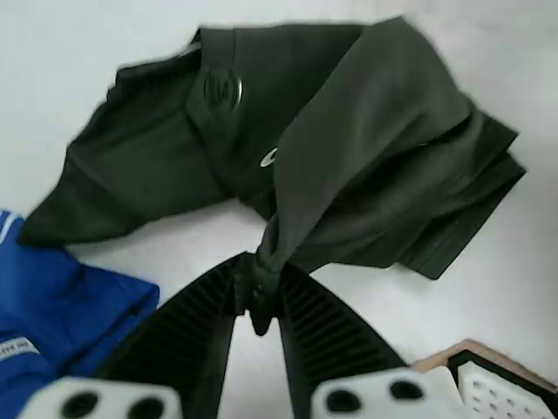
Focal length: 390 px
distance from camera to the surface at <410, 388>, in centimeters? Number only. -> 8
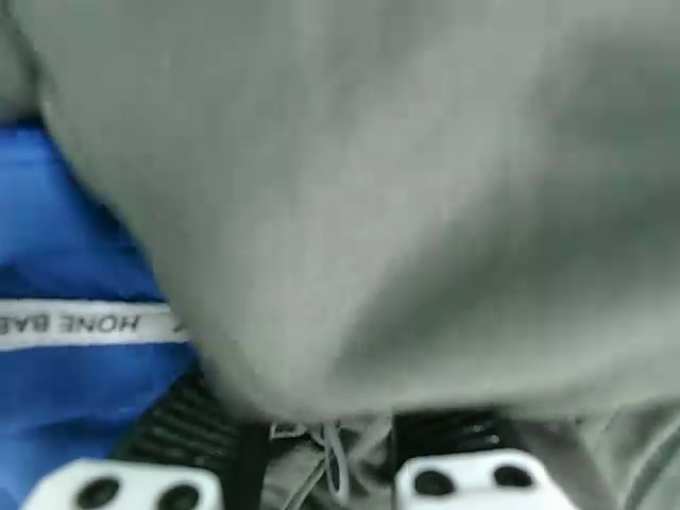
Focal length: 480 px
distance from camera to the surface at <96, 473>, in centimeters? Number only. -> 10
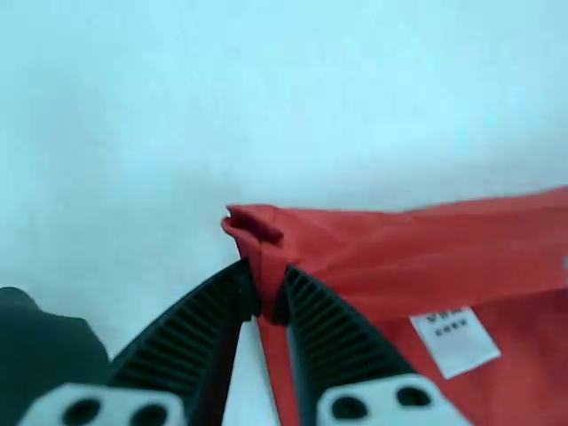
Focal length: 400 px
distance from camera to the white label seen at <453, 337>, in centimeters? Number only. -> 19
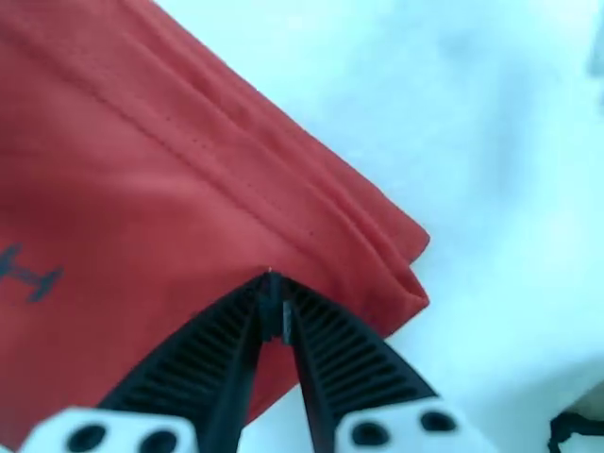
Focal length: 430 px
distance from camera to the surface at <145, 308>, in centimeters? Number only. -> 15
